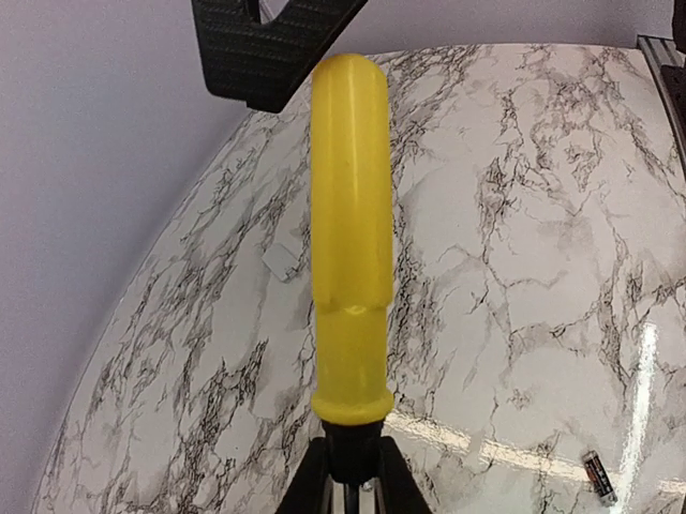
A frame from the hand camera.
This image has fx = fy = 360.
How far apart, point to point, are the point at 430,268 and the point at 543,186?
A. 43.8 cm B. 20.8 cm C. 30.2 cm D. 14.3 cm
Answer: D
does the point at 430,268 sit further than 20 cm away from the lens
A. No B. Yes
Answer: B
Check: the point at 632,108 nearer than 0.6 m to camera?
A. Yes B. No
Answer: A
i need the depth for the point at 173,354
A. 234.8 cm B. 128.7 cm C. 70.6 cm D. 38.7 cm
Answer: D
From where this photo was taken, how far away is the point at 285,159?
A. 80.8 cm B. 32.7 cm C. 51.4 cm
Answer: C
